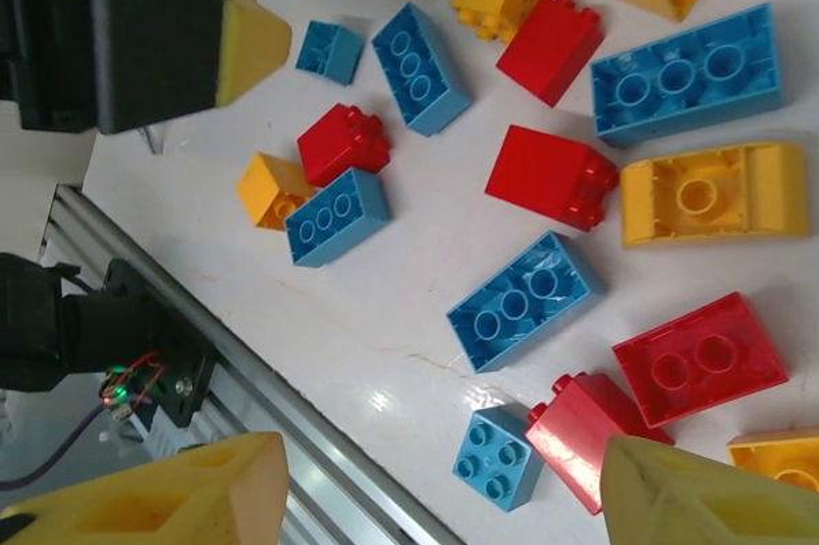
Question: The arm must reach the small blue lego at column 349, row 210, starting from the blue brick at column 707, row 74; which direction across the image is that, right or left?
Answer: Left

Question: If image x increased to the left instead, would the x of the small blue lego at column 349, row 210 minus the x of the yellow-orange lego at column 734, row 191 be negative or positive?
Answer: Positive

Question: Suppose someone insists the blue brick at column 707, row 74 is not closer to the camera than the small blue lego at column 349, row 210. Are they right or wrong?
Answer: Wrong

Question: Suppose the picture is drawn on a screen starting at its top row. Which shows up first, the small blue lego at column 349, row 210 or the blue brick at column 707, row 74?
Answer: The blue brick

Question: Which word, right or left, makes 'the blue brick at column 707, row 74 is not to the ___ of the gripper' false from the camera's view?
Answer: Right

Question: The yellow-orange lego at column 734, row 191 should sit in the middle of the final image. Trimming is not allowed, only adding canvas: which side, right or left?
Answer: Right

